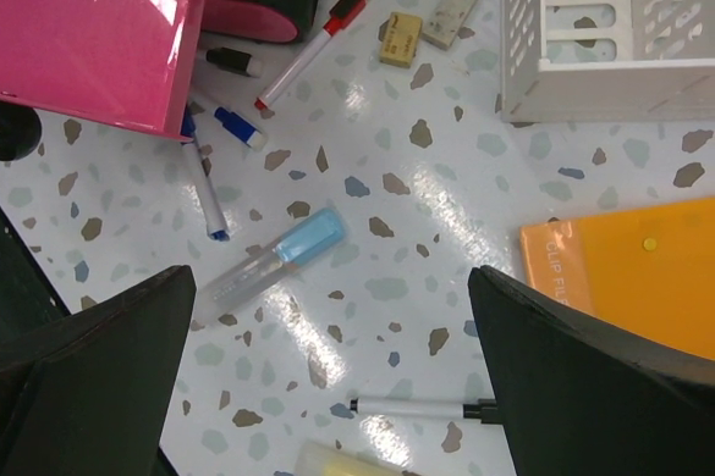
The yellow highlighter lies roughly 8.7 inches from the fingertips.
The distance from the fingertips to the blue cap at 322,231 is 6.4 inches.
